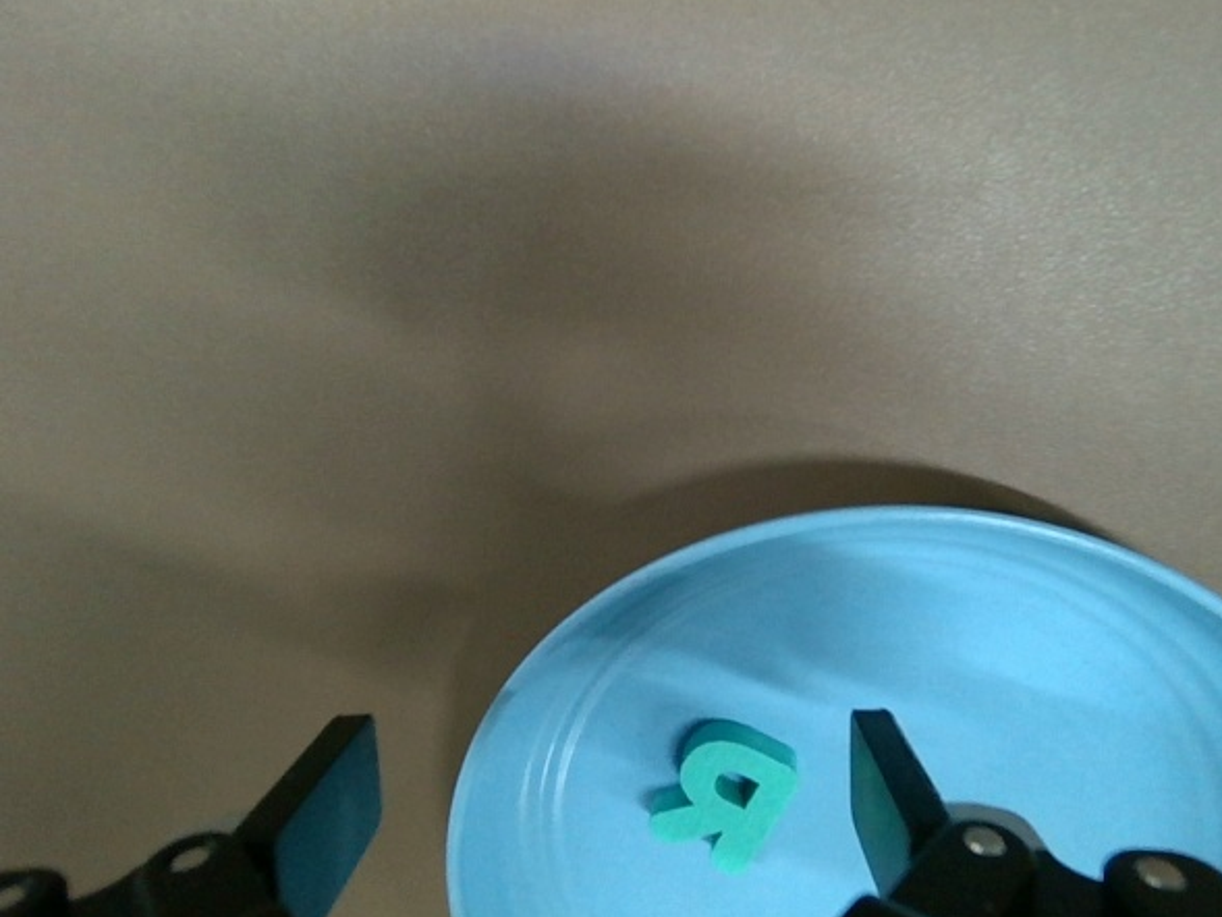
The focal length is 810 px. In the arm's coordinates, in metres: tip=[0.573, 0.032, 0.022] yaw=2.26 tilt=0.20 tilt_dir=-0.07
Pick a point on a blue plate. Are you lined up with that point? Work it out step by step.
Blue plate: at (1038, 615)
Spot straight below the gripper: (631, 673)
Gap right in the picture ≈ 0.087 m
Gap up in the picture ≈ 0.019 m
Picture right, in the arm's axes = (cos(yaw), sin(yaw)) = (cos(2.26), sin(2.26)) = (-0.636, 0.772)
Picture up, in the arm's axes = (-sin(yaw), cos(yaw)) = (-0.772, -0.636)
Move = gap right * picture right + gap up * picture up = 0.087 * (-0.636, 0.772) + 0.019 * (-0.772, -0.636) = (-0.070, 0.055) m
Goal = tip + move = (0.573, 0.032) + (-0.070, 0.055) = (0.503, 0.087) m
Distance to move = sqrt((-0.070)^2 + 0.055^2) = 0.089 m
Lined up (within 0.02 m)? 0.089 >= 0.02, so no
